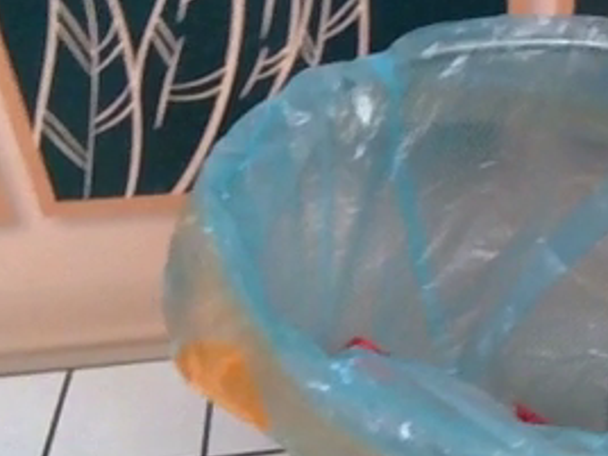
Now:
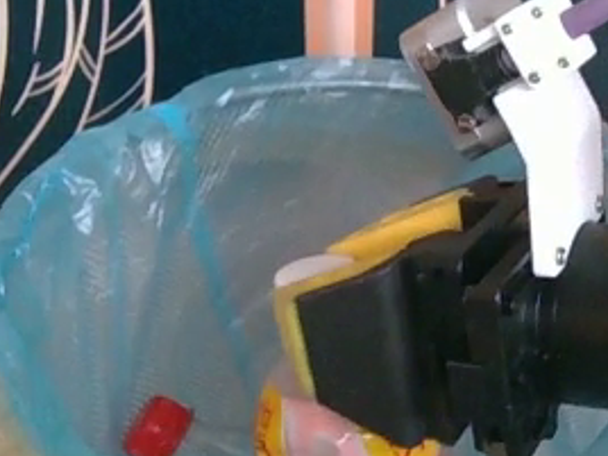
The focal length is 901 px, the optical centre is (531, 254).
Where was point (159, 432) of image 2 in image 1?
hidden
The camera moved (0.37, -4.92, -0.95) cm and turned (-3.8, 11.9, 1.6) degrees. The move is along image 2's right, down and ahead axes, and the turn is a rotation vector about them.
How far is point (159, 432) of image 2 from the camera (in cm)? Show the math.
Match in image 1: hidden, so can't triangulate
Depth ≈ 40.6 cm
